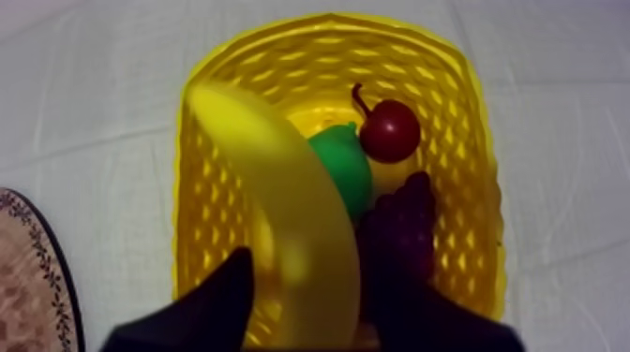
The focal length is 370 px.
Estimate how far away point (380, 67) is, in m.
0.25
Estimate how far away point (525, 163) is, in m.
0.29
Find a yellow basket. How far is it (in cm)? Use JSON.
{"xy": [451, 113], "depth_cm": 23.3}
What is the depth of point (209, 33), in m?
0.32
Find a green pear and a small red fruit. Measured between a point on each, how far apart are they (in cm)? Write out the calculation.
Green pear: at (342, 164), depth ≈ 23.3 cm
Small red fruit: at (389, 130), depth ≈ 25.6 cm
Gap across the image ≈ 4.3 cm
Depth gap = 25.6 - 23.3 = 2.3 cm
Distance = sqrt(gap across the image^2 + depth gap^2) = sqrt(4.3^2 + 2.3^2) = 4.9 cm
